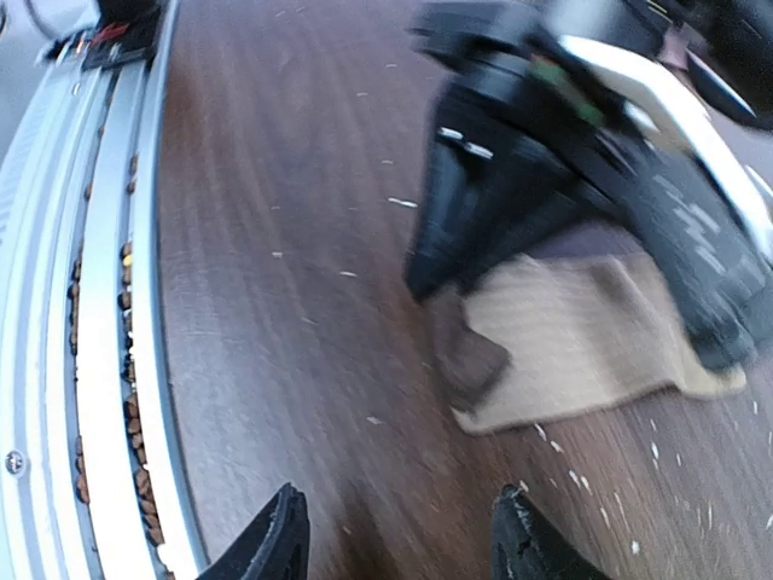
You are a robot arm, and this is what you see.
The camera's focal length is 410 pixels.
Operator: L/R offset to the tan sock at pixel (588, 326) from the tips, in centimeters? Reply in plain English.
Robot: The sideways correction needed to align the end effector with the tan sock at pixel (588, 326) is 9.0 cm to the right.
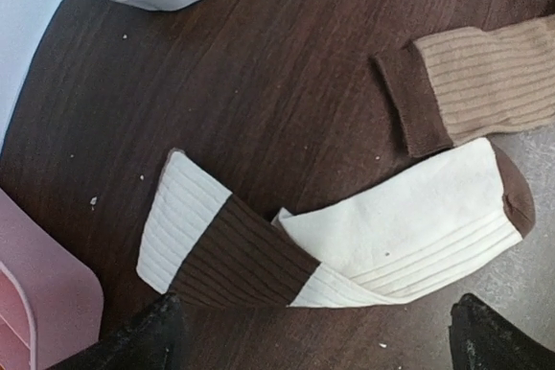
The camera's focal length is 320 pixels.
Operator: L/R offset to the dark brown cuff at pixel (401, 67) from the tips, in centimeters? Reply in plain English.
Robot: The sideways correction needed to align the end effector with the dark brown cuff at pixel (401, 67) is 5.3 cm to the right.
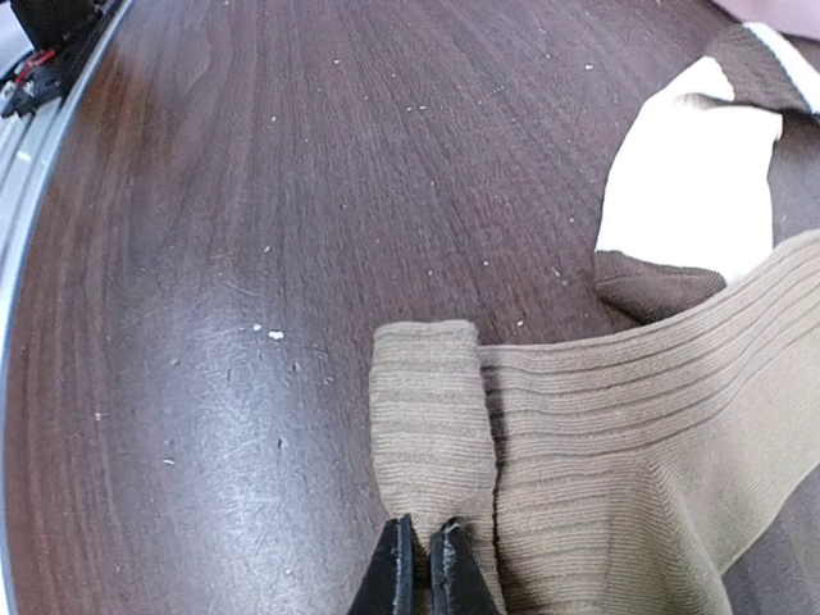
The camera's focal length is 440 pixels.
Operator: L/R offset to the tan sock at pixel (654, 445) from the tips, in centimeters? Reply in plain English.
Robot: The sideways correction needed to align the end effector with the tan sock at pixel (654, 445) is 6.4 cm to the right.
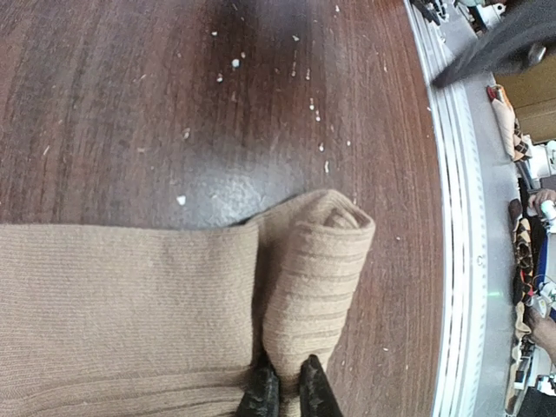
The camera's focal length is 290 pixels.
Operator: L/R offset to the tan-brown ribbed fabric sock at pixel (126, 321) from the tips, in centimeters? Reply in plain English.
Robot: The sideways correction needed to align the end effector with the tan-brown ribbed fabric sock at pixel (126, 321) is 4.5 cm to the left.
